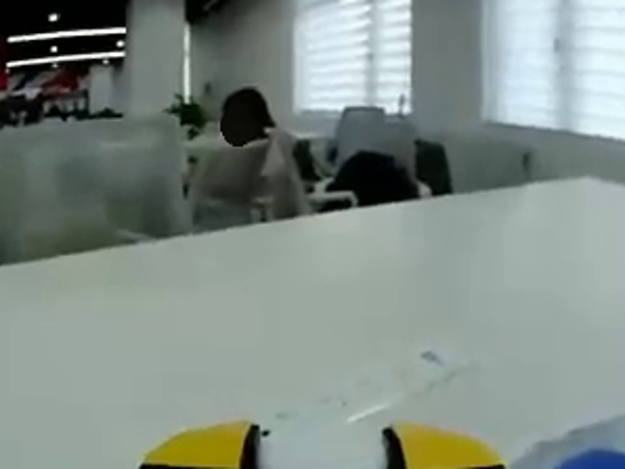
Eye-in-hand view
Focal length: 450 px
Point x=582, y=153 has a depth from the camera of 1.99 m.
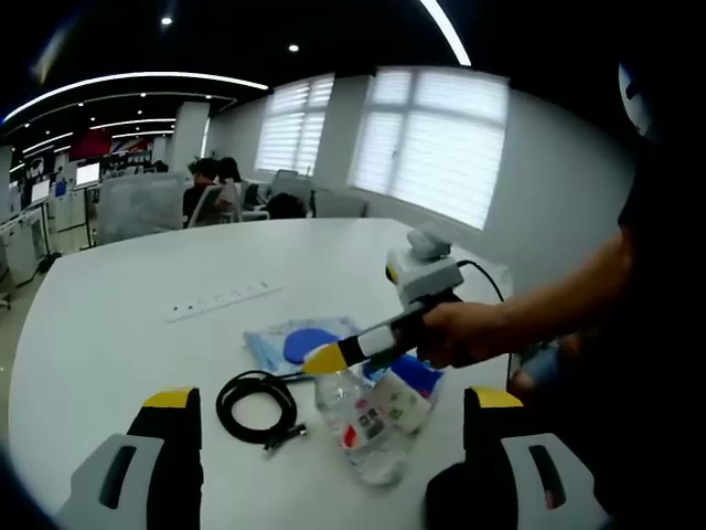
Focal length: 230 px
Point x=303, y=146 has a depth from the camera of 2.99 m.
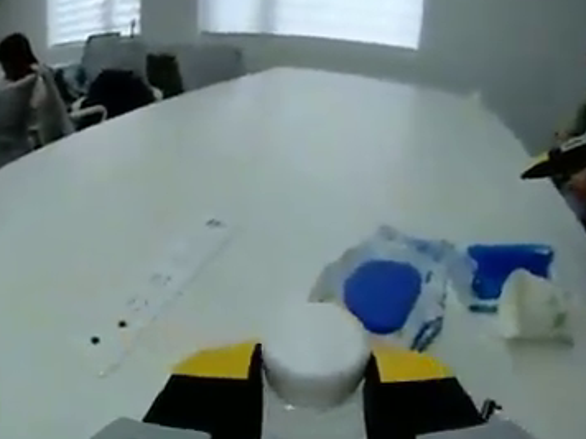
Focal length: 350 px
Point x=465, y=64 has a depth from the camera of 1.77 m.
